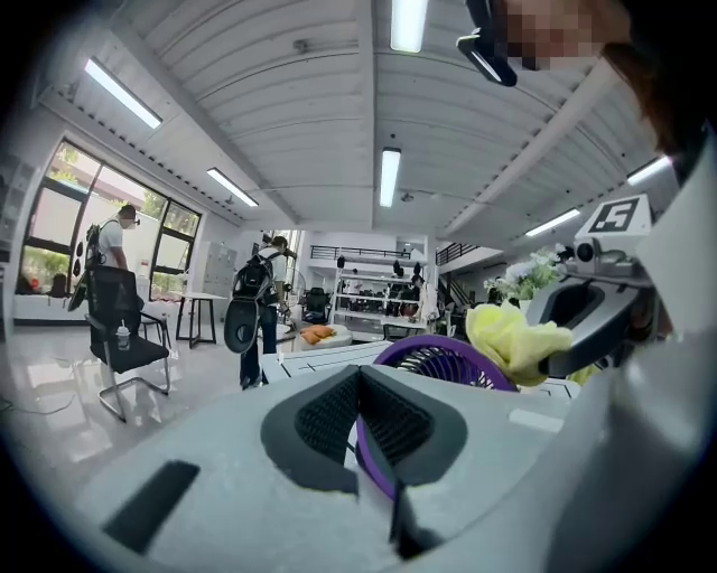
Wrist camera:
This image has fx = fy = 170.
Operator: Find the distance between the spot at column 210, row 232 and the camera.
Robot: 3.14 meters
Operator: Work out which of the spot at column 316, row 284 and the spot at column 430, row 247 is closer to the camera.
Robot: The spot at column 430, row 247
Operator: Depth comparison between the spot at column 450, row 162 and the spot at column 248, row 234: which is farther?
Robot: The spot at column 248, row 234
